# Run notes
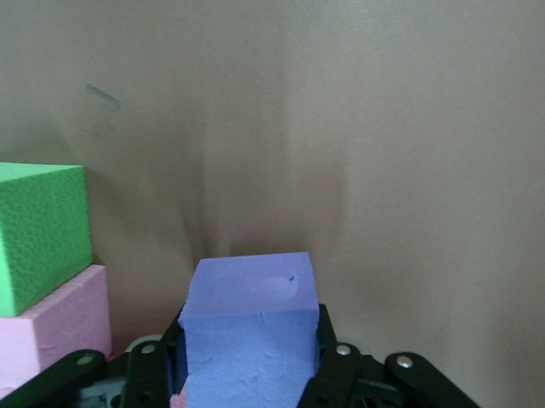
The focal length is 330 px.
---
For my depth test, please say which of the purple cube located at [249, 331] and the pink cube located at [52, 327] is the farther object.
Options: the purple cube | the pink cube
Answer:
the pink cube
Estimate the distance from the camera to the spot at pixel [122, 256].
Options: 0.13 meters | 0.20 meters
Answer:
0.20 meters
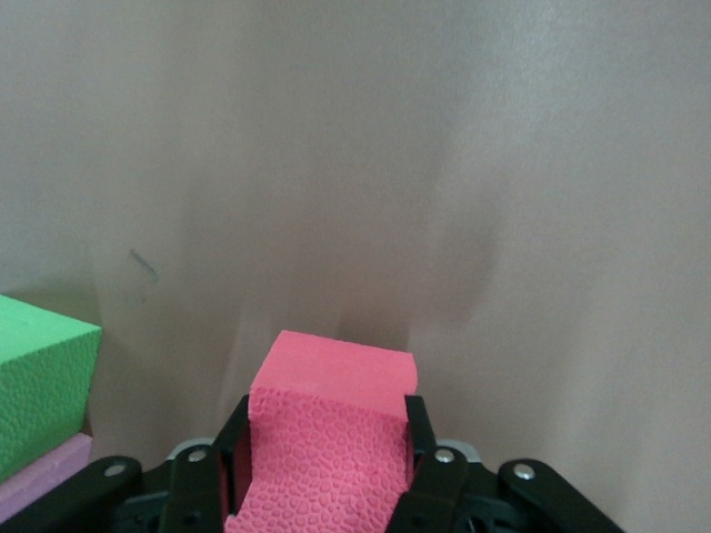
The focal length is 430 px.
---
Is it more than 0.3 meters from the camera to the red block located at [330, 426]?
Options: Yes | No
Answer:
No
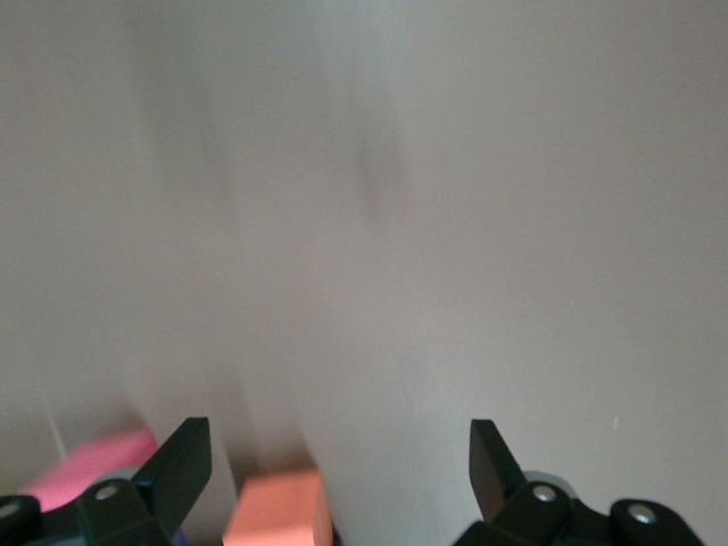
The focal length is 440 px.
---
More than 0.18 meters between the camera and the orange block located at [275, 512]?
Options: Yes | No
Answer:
Yes
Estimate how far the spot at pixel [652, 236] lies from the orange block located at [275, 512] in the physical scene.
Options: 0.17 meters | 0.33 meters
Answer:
0.33 meters
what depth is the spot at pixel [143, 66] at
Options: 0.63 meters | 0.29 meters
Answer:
0.29 meters
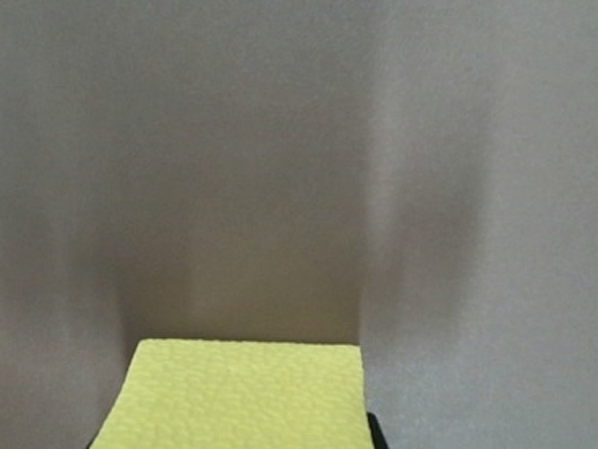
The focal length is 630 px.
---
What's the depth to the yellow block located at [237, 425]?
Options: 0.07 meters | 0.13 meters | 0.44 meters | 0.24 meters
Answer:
0.13 meters
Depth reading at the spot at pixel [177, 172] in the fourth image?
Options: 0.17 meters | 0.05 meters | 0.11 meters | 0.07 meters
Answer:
0.17 meters
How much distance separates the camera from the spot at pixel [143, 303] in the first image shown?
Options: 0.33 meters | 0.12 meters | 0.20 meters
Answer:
0.20 meters
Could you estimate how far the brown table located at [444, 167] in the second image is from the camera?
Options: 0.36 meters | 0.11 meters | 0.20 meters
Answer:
0.20 meters
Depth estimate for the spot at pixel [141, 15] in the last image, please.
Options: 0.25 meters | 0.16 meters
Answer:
0.16 meters
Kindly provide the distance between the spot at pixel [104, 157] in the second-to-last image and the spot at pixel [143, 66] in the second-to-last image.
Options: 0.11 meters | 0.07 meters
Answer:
0.07 meters
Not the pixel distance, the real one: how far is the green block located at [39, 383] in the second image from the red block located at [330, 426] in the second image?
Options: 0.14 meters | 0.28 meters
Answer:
0.14 meters
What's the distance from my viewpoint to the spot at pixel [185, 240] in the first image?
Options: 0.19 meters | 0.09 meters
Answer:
0.19 meters
